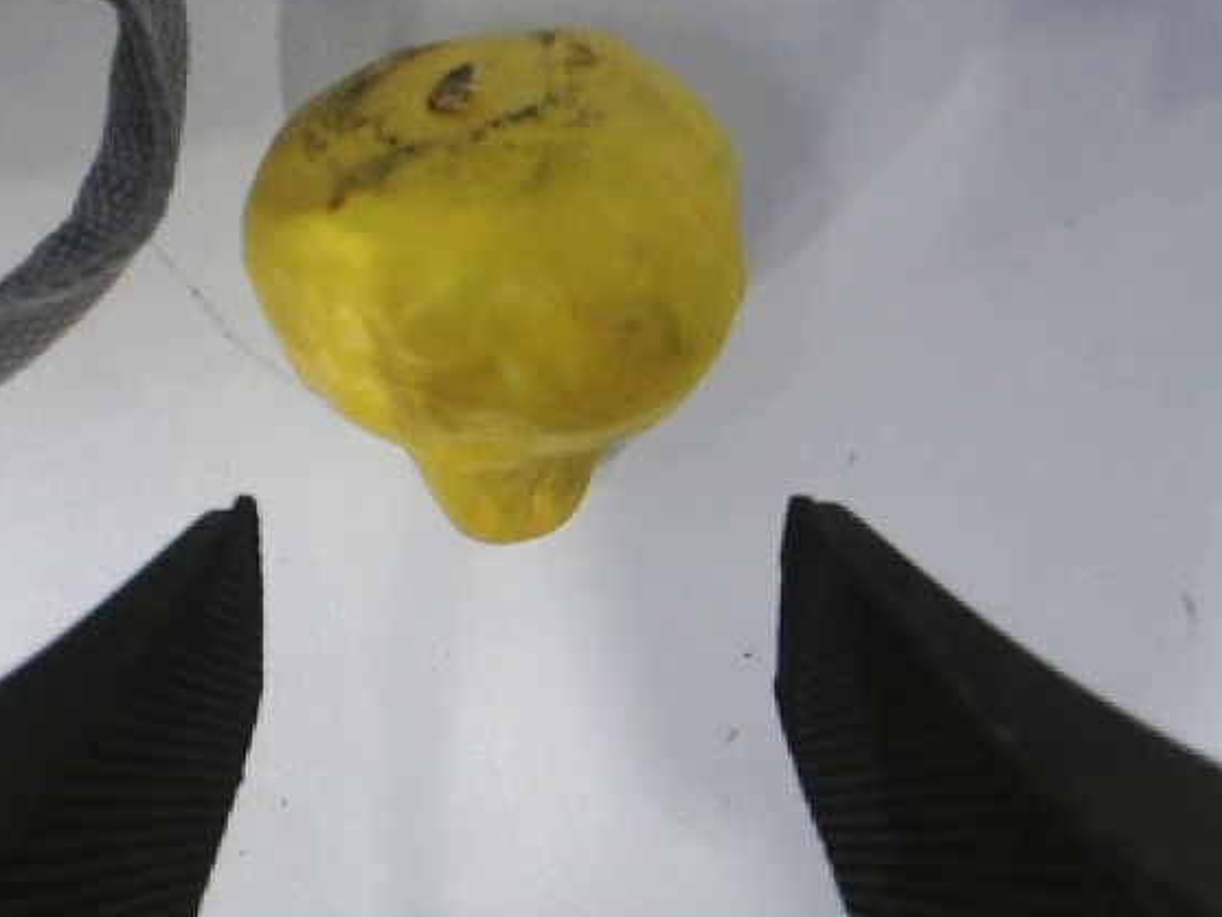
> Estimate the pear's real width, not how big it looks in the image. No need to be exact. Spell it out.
Seven centimetres.
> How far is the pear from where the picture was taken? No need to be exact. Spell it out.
Thirteen centimetres.
